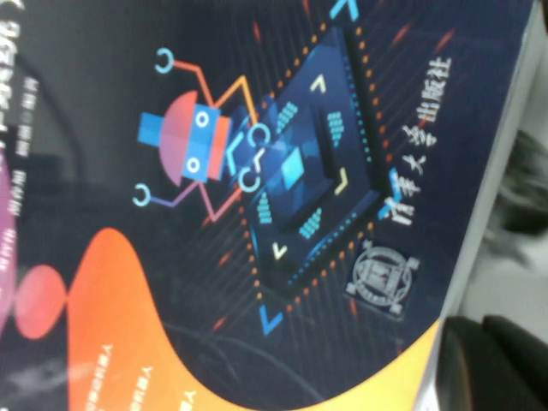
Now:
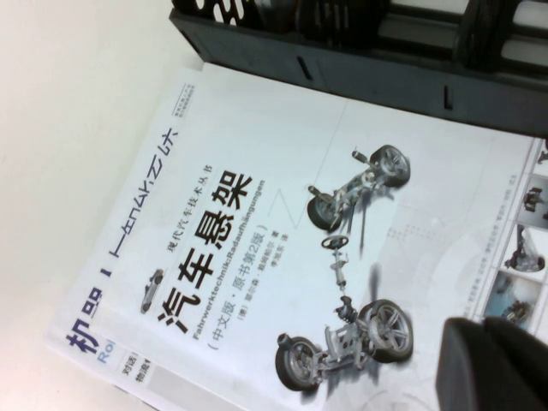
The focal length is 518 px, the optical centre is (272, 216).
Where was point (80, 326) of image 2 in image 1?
out of view
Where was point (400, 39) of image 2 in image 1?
out of view
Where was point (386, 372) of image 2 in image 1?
out of view
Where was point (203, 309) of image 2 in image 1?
out of view
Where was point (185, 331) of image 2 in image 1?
out of view
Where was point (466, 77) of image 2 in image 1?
out of view
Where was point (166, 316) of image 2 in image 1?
out of view
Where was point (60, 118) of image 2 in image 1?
out of view
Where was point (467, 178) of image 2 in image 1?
out of view
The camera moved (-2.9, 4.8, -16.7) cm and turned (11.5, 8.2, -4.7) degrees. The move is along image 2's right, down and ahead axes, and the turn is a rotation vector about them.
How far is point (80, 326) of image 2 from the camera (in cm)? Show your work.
In image 1: out of view, so can't triangulate
Depth ~ 34.3 cm
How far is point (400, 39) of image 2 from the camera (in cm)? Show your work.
In image 1: out of view, so can't triangulate
Depth ~ 34.2 cm
